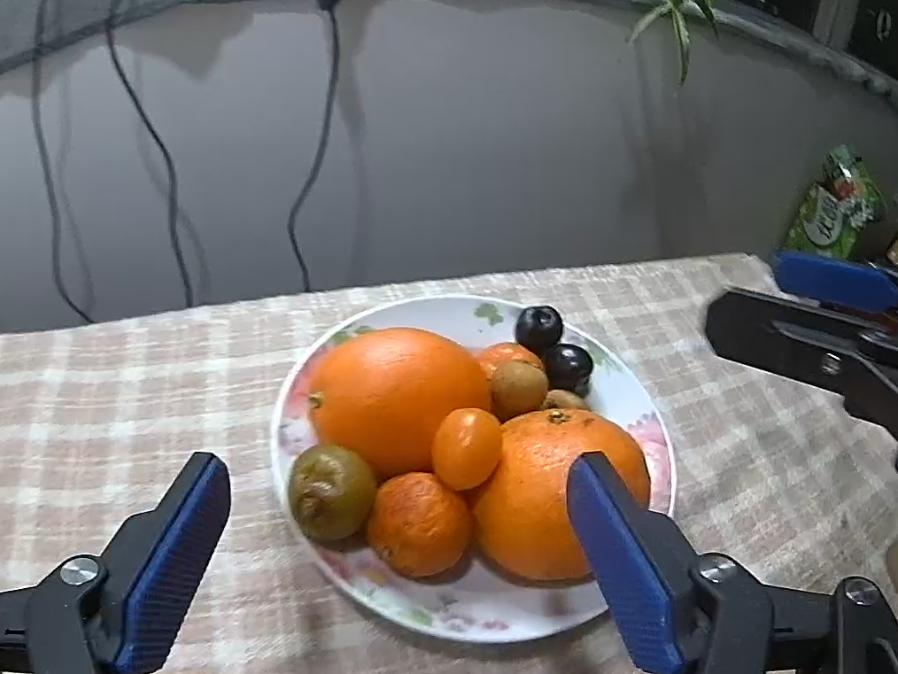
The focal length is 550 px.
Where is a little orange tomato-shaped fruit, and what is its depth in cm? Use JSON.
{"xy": [465, 449], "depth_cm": 18.0}
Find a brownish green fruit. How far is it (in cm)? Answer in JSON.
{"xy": [332, 493], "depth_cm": 17.3}
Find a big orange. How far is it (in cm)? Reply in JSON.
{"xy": [397, 400], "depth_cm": 19.6}
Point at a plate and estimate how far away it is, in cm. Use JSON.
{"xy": [454, 622], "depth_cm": 16.7}
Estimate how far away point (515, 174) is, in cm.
52.6
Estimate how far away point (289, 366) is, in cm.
28.9
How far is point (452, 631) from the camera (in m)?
0.16
